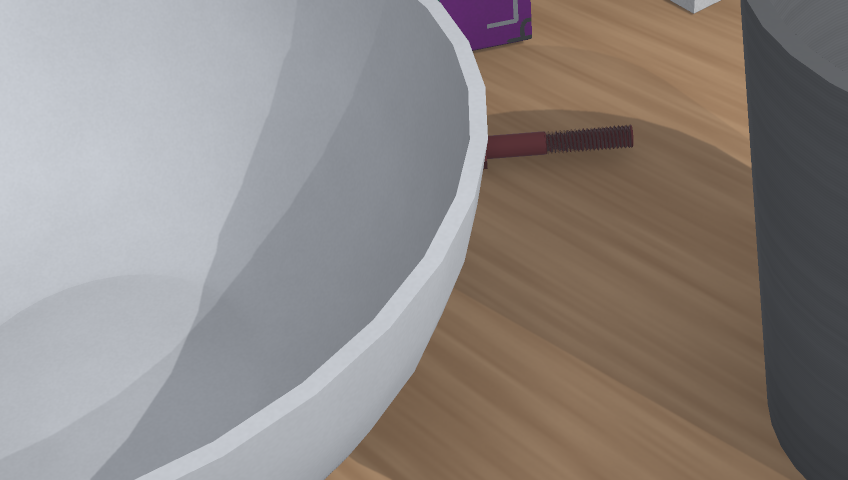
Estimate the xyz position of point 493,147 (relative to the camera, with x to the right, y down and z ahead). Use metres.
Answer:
(0.017, -0.023, 0.297)

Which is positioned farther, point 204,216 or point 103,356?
point 204,216

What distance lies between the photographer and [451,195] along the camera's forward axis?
21.9cm

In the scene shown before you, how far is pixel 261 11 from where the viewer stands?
0.891 ft

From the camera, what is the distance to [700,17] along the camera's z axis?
34.2 centimetres

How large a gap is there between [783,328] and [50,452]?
0.144 m

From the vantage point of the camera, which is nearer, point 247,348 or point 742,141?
point 247,348

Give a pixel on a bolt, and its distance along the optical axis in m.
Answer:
(557, 142), 0.297 m

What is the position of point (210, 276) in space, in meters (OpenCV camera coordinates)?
(-0.049, 0.008, 0.275)

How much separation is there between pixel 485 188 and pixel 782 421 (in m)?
0.100

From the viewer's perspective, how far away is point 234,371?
0.831 feet

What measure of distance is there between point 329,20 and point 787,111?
0.399ft

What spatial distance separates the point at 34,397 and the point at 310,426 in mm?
110

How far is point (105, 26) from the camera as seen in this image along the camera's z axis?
28.2 centimetres

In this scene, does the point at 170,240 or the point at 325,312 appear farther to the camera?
the point at 170,240

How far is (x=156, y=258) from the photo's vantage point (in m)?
0.280

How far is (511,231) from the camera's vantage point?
28.3 cm

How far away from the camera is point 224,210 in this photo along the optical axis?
0.282 m
